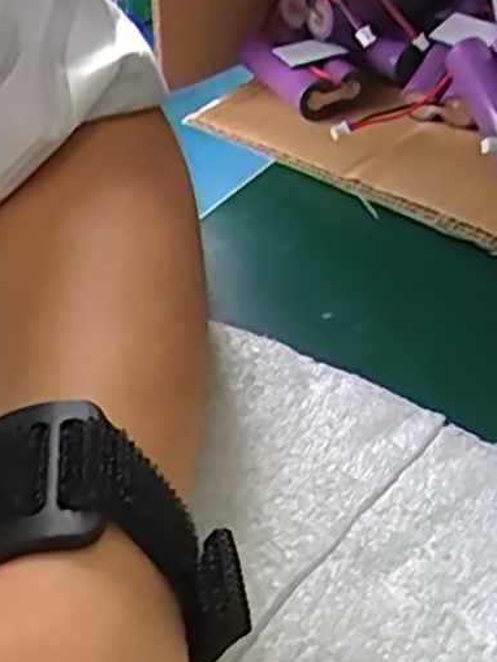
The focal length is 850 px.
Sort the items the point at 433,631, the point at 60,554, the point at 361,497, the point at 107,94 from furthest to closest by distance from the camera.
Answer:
the point at 107,94 > the point at 361,497 > the point at 433,631 > the point at 60,554

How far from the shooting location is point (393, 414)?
0.252m

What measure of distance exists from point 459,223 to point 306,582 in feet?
0.584

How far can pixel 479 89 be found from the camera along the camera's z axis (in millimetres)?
356

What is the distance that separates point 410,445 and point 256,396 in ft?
0.160

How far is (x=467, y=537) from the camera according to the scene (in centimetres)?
21.5

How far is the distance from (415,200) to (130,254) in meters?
0.155

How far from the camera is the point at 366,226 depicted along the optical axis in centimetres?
35.7

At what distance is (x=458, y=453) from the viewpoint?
9.45 inches

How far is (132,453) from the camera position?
0.540 ft

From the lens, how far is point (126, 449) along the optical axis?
0.537 ft

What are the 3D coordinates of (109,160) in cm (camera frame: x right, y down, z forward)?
(-3.9, -4.8, 24.9)

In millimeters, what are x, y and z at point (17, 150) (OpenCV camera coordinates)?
(-60, -46, 229)

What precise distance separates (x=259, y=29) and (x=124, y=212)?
0.223m

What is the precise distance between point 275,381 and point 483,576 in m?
0.089

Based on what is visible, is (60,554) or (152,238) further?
(152,238)

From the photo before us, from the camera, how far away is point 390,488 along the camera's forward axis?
22.8cm

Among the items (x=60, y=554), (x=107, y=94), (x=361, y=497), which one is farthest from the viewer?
(x=107, y=94)

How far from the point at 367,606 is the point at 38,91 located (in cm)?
15.9

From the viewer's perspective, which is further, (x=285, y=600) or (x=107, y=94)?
(x=107, y=94)

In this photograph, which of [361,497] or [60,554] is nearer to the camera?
[60,554]

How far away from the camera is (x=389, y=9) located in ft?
1.360

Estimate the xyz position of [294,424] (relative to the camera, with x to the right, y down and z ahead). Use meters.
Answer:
(0.014, 0.028, 0.247)
